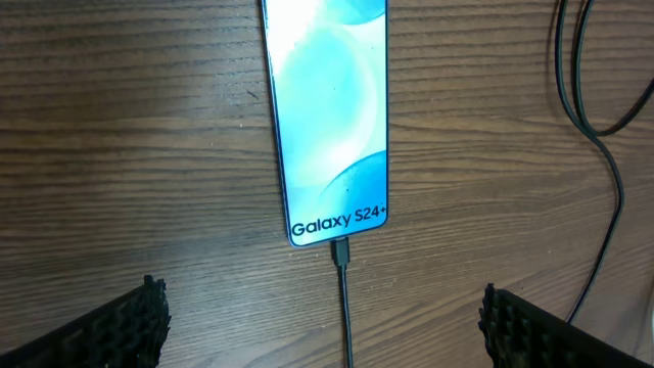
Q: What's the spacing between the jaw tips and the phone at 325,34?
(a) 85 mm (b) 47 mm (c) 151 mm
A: c
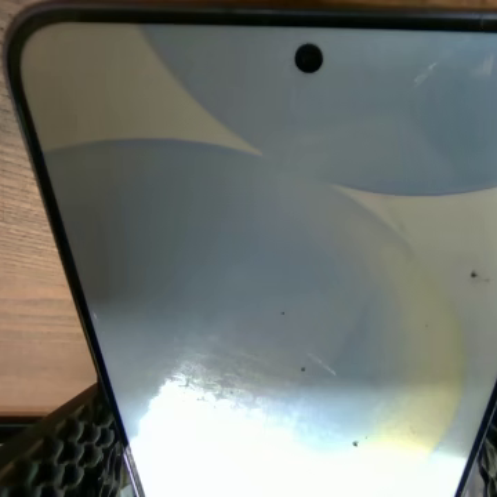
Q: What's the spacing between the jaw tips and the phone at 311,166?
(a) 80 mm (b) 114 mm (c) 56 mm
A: c
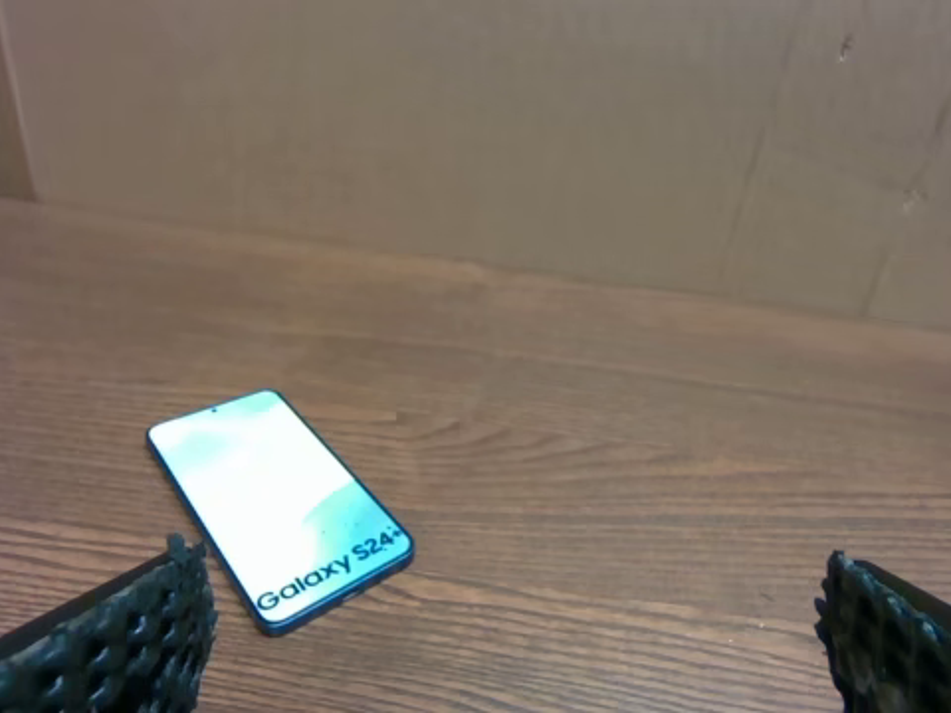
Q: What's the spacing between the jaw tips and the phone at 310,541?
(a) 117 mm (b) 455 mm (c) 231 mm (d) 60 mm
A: c
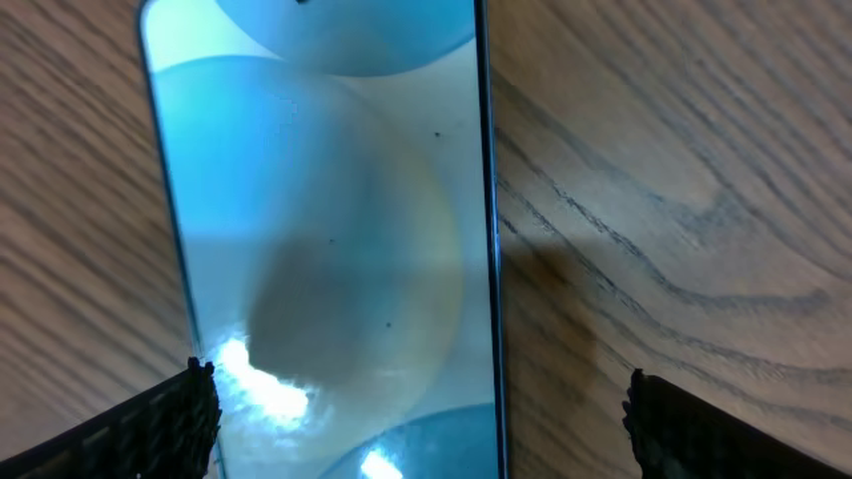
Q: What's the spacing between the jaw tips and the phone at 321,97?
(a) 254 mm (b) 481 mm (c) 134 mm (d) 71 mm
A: d
